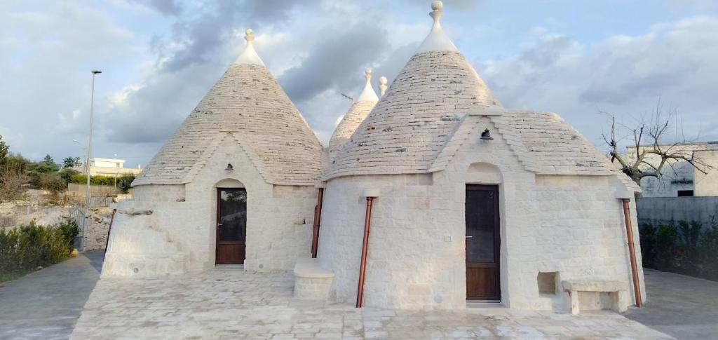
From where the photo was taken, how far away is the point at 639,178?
1661cm

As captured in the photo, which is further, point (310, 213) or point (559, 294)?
point (310, 213)

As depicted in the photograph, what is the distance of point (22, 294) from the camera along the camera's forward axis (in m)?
10.2

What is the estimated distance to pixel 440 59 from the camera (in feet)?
34.0

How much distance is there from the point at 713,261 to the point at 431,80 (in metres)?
9.28

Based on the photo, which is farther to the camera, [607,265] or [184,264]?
[184,264]

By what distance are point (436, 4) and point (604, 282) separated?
7.30 m

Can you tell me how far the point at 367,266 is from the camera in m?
8.45

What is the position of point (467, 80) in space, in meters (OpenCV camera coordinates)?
(2.47, -2.04, 10.02)

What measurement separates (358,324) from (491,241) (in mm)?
3136

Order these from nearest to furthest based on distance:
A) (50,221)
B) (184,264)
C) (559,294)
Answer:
1. (559,294)
2. (184,264)
3. (50,221)

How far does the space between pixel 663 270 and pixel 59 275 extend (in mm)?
17974

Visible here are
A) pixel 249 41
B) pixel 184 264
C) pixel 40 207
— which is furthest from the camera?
pixel 40 207

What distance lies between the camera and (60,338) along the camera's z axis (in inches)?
269

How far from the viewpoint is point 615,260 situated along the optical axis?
8500 mm

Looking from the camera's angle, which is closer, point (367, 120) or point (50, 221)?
point (367, 120)

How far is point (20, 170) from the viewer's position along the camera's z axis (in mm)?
33125

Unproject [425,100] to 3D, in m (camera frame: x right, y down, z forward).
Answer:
(1.45, -1.50, 9.52)

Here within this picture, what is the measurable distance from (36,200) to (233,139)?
27696mm

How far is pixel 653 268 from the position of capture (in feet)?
45.4

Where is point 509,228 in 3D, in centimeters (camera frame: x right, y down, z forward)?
(281, 109, 822)

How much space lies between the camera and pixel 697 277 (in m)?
12.2

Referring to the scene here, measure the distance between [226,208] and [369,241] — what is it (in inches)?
247
